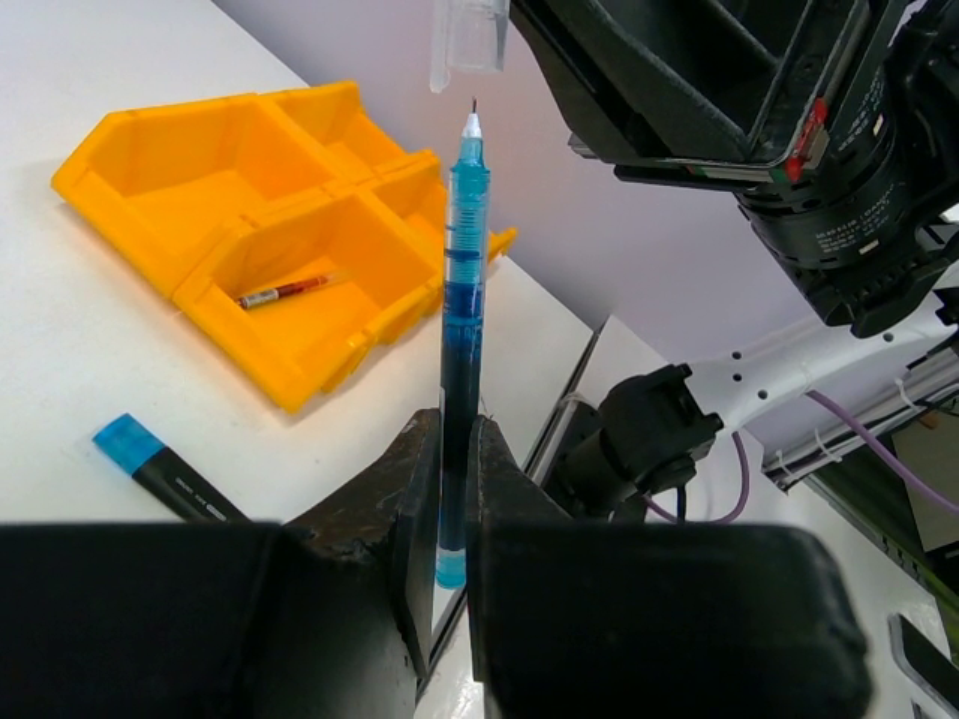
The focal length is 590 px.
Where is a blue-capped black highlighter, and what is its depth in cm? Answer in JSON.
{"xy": [125, 441], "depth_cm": 34.7}
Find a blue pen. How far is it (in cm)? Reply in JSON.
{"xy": [468, 238], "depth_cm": 12.8}
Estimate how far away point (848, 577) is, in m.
0.710
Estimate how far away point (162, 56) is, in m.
0.601
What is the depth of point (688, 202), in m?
0.666
